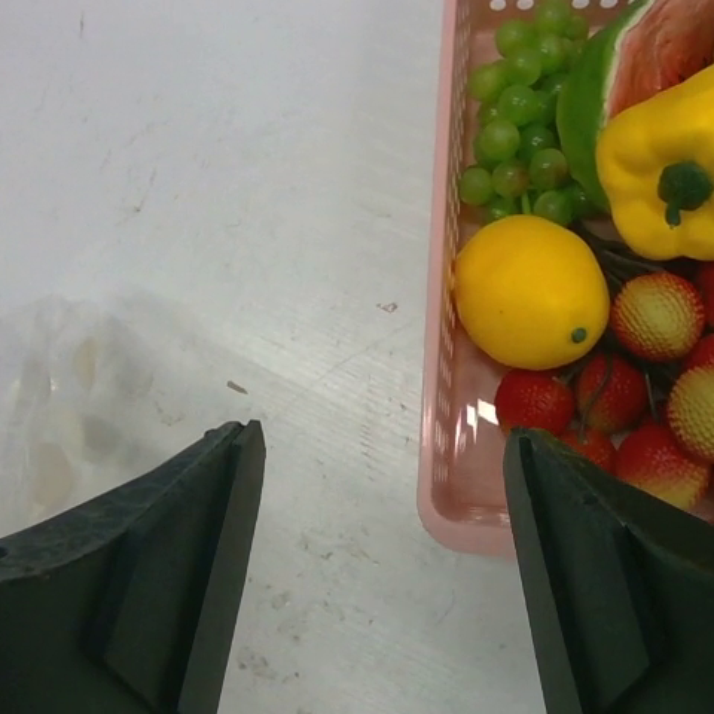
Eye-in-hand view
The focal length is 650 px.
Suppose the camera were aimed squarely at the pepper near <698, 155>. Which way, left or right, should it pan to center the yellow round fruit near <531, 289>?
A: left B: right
A
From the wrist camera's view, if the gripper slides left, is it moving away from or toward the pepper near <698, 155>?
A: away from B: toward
A
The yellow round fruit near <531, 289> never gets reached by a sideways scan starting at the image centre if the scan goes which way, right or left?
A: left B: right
A
